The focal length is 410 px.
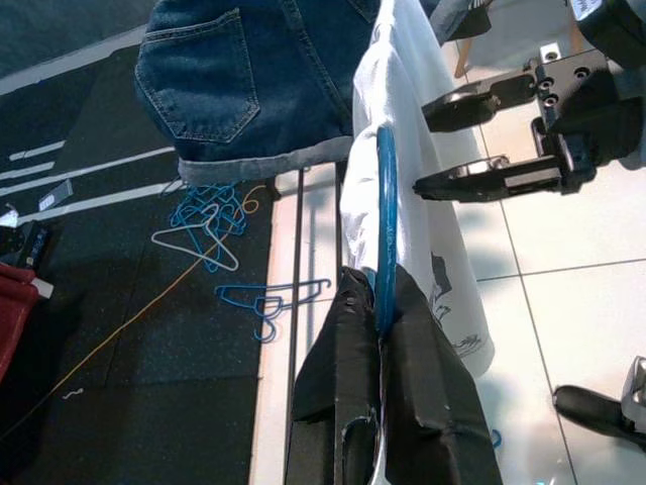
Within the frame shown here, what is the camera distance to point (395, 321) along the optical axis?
7.5 cm

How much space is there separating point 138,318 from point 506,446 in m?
0.999

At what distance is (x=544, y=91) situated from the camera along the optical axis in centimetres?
23.9

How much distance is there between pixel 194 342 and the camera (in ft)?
3.591

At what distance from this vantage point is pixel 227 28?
42.2 cm

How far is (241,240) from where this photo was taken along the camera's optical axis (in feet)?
4.031

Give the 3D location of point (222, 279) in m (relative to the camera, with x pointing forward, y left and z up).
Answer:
(1.175, 0.302, -0.112)

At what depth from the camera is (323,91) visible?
509 mm

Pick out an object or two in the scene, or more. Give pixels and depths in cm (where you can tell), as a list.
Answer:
- dark floor mat (132,334): 115.9 cm
- blue hanger (384,223)

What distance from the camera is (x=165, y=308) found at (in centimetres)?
117.5

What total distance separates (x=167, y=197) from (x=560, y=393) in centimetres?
127.0

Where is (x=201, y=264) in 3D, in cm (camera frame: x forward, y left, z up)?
(122.3, 37.8, -7.1)

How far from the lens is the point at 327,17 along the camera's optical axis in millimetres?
483

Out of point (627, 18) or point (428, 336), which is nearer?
point (428, 336)

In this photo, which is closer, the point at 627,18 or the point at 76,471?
the point at 627,18

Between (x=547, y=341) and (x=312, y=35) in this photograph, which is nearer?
(x=312, y=35)

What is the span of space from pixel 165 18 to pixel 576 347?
94.4 cm

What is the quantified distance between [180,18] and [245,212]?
2.929 ft
